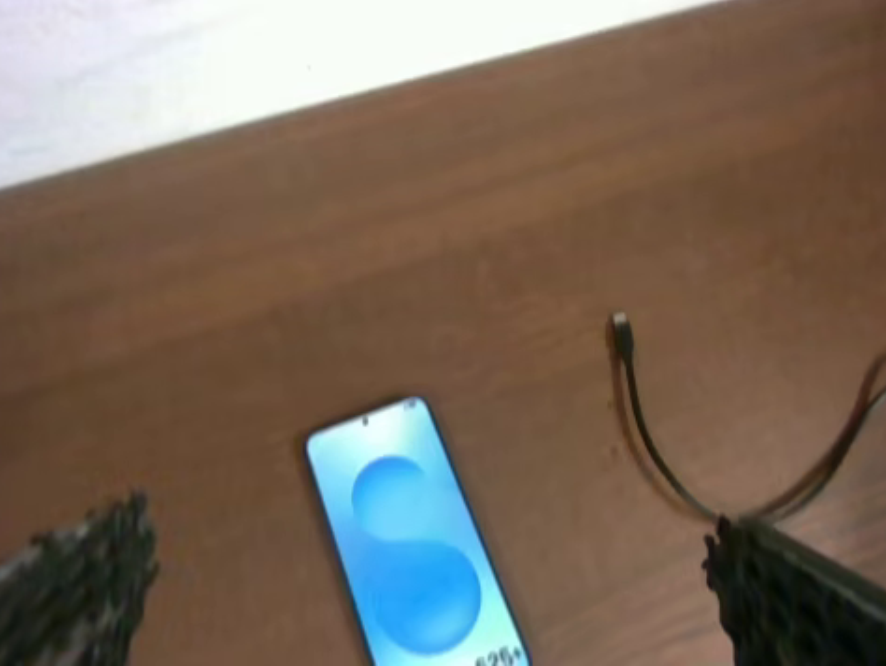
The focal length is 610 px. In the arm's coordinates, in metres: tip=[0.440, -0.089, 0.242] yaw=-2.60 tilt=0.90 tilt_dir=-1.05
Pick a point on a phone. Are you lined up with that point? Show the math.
Phone: at (428, 597)
Where the gripper would land, going straight down: (432, 596)
Offset right in the image ≈ -0.001 m
Offset up in the image ≈ 0.000 m
Image right, in the arm's axes = (cos(yaw), sin(yaw)) = (cos(-2.60), sin(-2.60)) = (-0.857, -0.516)
Image up, in the arm's axes = (-sin(yaw), cos(yaw)) = (0.516, -0.857)
Move = offset right × image right + offset up × image up = -0.001 × (-0.857, -0.516) + 0.000 × (0.516, -0.857) = (0.001, 0.001) m
New position = tip + move = (0.440, -0.089) + (0.001, 0.001) = (0.441, -0.088) m
Distance to move = √(0.001² + 0.001²) = 0.001 m
Lined up (within 0.02 m)? 0.001 < 0.02, so yes
